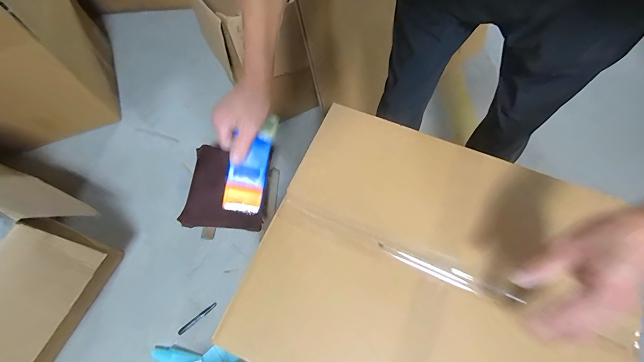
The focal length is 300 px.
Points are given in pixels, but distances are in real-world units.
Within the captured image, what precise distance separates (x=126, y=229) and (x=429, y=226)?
1021 millimetres

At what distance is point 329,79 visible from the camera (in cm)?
97.6

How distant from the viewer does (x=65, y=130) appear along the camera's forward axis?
1.400 metres

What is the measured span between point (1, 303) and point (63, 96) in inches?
41.54

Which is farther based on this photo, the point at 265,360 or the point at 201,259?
the point at 201,259

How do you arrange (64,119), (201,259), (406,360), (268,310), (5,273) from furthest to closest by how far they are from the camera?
(64,119) > (201,259) > (5,273) > (268,310) > (406,360)

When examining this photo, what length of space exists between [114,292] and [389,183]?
101.5cm

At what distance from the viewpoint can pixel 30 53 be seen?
1.165 m

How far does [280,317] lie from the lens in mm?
426

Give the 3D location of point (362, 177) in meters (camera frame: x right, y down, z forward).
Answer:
(0.069, -0.005, 0.513)

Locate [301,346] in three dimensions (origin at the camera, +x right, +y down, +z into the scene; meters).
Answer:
(-0.028, 0.226, 0.411)

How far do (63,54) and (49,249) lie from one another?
100.9 centimetres

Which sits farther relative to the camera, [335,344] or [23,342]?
[23,342]

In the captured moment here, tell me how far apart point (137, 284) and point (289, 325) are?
841mm

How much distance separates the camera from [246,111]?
1.434 feet

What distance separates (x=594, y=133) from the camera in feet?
5.886

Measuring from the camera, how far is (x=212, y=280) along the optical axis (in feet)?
3.354

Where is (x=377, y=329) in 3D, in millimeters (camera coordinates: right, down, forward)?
(76, 206, 417)

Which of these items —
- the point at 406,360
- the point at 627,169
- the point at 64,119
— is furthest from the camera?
the point at 627,169

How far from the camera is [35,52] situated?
1.181m

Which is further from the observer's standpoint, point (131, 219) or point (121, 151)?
point (121, 151)

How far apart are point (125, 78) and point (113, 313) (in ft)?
3.405

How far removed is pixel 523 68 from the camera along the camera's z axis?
529mm
